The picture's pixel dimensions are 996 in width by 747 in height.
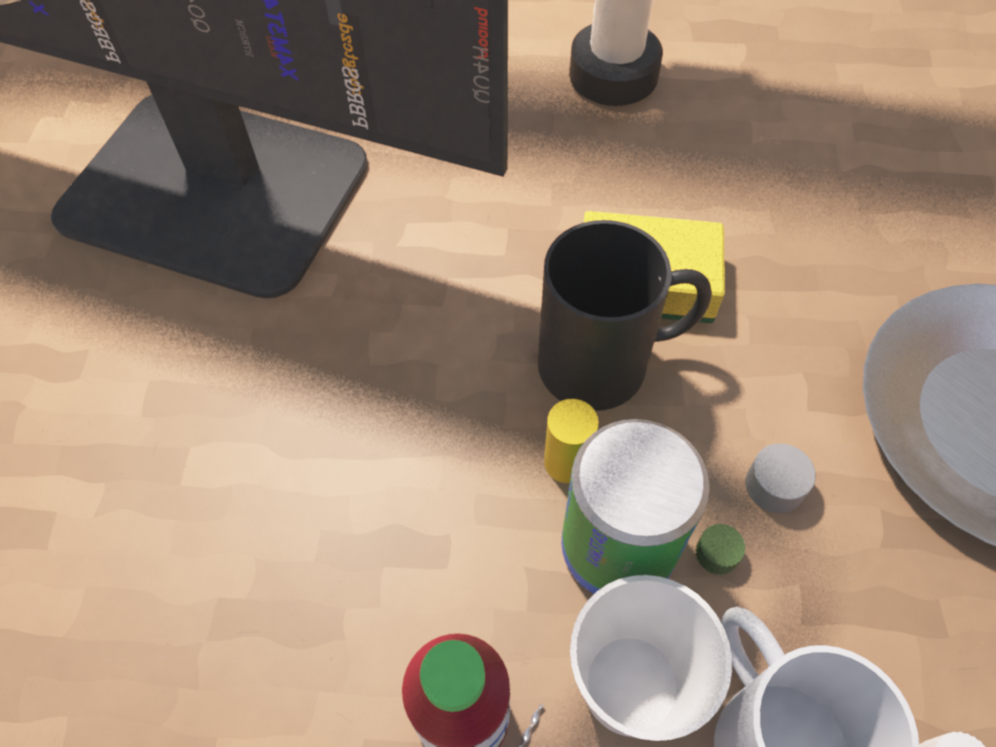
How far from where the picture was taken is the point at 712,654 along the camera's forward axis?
46.1 centimetres

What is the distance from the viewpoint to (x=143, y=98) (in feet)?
2.54

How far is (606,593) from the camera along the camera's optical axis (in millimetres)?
464

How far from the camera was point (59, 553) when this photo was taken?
558 mm

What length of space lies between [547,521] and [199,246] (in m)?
0.35

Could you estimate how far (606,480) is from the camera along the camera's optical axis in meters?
0.46

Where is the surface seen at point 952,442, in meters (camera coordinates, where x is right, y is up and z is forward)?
(0.310, -0.047, 0.590)

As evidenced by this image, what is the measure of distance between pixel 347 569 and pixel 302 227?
281mm

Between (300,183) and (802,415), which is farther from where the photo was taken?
(300,183)

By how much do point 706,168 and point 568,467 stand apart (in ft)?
1.03

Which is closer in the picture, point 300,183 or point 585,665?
point 585,665

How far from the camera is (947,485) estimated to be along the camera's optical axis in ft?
1.86

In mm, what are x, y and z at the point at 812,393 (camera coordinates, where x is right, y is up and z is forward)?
(224, -14, 615)

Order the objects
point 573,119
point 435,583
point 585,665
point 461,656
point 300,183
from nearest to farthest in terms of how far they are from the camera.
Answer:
1. point 461,656
2. point 585,665
3. point 435,583
4. point 300,183
5. point 573,119

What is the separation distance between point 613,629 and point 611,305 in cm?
23.1

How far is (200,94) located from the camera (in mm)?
611

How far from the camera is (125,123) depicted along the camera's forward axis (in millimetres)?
744
